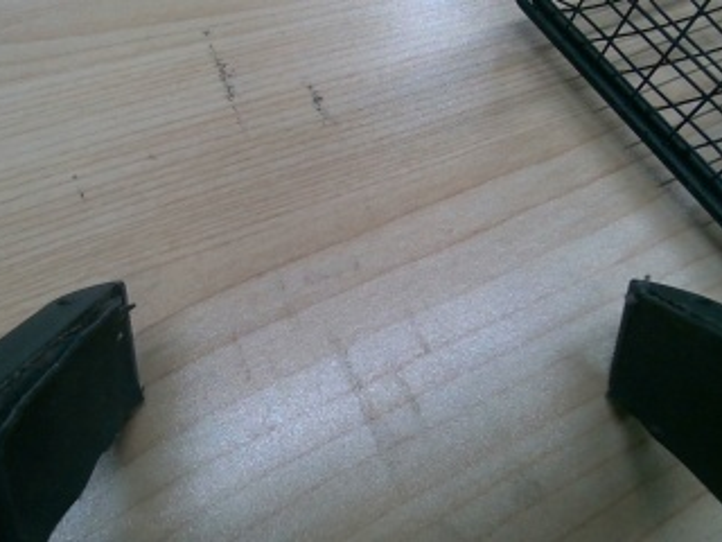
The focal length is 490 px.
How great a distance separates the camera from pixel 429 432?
9.3 cm

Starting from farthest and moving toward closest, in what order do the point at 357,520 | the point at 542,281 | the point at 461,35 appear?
the point at 461,35 > the point at 542,281 > the point at 357,520

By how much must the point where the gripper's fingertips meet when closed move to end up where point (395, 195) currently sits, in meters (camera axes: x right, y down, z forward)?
(0.007, -0.024, 0.003)

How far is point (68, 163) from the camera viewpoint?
11.4 centimetres

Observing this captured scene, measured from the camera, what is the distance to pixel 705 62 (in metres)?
0.140

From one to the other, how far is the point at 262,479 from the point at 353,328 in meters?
0.033

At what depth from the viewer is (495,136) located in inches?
4.96

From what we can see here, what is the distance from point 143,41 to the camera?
0.439 ft

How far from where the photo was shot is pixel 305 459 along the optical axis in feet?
0.291

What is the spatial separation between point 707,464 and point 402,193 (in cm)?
7.4

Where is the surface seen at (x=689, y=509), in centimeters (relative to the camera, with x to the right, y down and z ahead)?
(5.7, 4.2, 9.1)

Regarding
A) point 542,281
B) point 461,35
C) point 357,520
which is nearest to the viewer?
point 357,520

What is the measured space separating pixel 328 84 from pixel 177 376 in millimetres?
84

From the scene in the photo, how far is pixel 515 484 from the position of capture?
9.0 cm

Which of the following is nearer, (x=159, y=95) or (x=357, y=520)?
(x=357, y=520)

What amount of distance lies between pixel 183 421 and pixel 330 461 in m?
0.029

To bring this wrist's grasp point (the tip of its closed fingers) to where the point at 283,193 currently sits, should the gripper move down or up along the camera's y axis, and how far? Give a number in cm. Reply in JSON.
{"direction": "up", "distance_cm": 2.5}

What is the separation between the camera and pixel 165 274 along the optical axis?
0.102 meters

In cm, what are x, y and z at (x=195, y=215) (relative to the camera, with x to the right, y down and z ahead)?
(-3.8, -1.3, 11.0)

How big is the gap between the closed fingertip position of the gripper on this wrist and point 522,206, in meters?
0.043

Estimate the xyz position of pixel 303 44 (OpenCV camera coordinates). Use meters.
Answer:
(-0.016, -0.064, 0.137)

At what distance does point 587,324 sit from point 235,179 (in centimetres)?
8.4

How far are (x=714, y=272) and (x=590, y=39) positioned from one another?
72 mm

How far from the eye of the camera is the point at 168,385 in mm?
92

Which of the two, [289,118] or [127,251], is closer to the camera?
[127,251]

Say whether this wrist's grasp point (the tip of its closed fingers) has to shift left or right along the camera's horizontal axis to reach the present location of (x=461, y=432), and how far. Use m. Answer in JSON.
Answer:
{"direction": "right", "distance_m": 0.018}

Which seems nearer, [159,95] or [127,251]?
[127,251]
